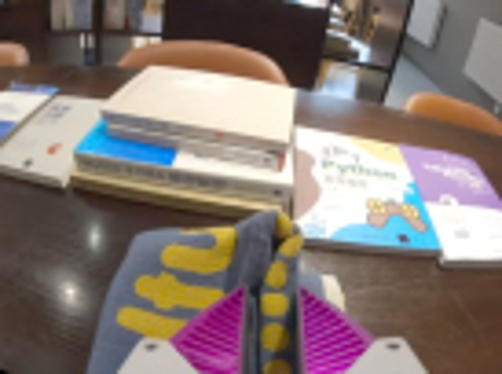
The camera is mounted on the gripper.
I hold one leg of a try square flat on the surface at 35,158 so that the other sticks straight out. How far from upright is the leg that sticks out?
0°
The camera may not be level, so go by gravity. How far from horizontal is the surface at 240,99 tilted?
2°
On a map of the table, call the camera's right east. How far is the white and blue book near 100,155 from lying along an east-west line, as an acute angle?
8°
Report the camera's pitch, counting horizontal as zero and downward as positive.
40°
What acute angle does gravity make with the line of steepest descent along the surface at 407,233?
89°
